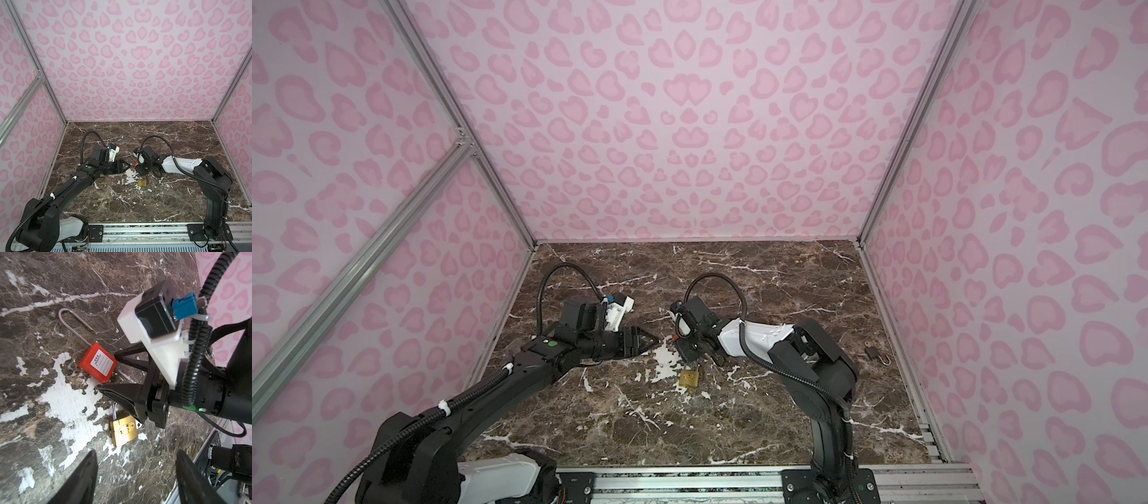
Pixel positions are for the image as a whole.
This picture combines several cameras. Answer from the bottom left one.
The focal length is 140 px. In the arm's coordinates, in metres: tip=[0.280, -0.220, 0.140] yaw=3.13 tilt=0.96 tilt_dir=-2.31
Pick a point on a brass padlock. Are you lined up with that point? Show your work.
Brass padlock: at (124, 431)
Where the gripper would land if lowered vertically: (63, 432)
Error right in the image ≈ 0.088 m
Error up in the image ≈ -0.006 m
Image right, in the arm's axes = (cos(yaw), sin(yaw)) = (cos(3.13), sin(3.13)) = (-1.000, 0.012)
Image up, in the arm's axes = (-sin(yaw), cos(yaw)) = (-0.012, -1.000)
Move = error right · image right + error up · image up = 0.088 · (-1.000, 0.012) + (-0.006) · (-0.012, -1.000) = (-0.088, 0.007) m
Target = tip + move = (0.280, -0.220) + (-0.088, 0.007) = (0.192, -0.213) m
Distance to move = √((-0.088)² + 0.007²) = 0.088 m
Lined up (within 0.02 m)? 0.088 ≥ 0.02, so no
